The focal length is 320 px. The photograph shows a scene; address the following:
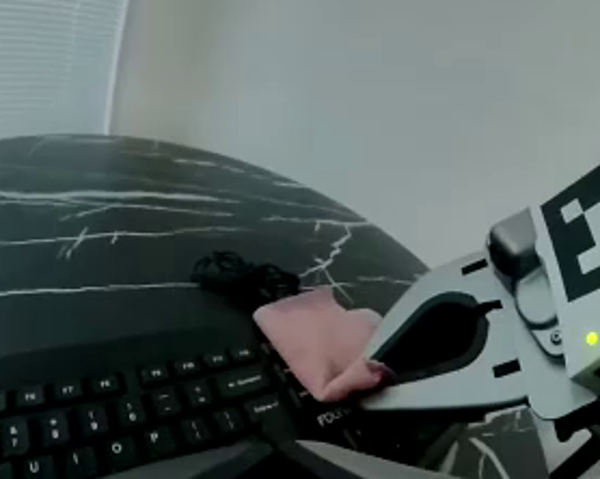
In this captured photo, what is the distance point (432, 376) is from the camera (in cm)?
15.8

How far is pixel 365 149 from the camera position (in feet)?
2.690

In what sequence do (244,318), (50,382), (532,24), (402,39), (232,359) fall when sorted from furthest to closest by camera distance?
(402,39) → (532,24) → (244,318) → (232,359) → (50,382)

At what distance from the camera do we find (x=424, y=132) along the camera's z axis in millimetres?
727

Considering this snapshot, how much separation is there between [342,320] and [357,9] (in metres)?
0.850

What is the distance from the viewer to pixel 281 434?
159mm

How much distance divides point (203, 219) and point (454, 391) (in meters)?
0.320

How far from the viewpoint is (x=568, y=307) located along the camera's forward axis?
10.4 cm

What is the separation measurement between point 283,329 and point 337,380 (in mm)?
53

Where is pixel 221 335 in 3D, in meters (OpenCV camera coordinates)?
(-0.053, 0.064, 0.208)

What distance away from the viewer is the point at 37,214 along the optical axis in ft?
0.894

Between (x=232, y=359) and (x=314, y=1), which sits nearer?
(x=232, y=359)

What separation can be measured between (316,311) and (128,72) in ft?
3.822

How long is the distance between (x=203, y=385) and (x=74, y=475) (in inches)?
3.22

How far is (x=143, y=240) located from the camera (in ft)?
0.983

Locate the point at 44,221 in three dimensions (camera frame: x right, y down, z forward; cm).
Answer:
(-25.0, -2.3, 26.8)

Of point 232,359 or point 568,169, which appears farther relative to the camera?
point 568,169

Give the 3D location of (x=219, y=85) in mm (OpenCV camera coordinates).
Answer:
(-279, -552, 1091)

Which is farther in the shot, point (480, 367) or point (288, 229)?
point (288, 229)

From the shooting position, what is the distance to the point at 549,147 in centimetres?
57.4

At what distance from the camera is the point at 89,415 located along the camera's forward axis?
0.412 feet

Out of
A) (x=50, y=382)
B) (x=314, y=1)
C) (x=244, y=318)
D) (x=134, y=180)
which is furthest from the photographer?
(x=314, y=1)

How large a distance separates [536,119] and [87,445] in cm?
82.0
